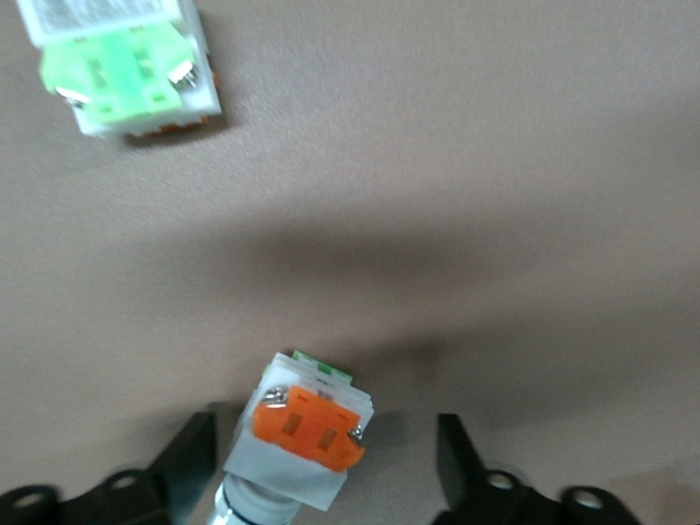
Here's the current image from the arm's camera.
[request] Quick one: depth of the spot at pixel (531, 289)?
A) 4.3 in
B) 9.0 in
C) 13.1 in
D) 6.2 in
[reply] D)
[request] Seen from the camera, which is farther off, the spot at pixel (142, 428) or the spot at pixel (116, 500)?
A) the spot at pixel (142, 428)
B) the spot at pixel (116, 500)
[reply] A)
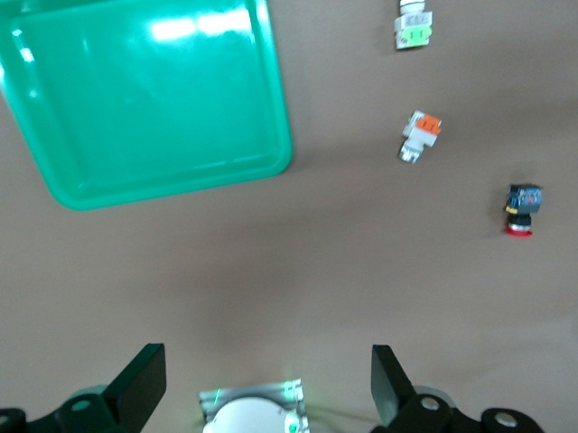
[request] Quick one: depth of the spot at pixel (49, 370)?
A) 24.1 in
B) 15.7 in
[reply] A)
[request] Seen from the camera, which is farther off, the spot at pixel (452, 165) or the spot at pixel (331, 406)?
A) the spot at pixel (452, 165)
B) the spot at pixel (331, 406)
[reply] B)
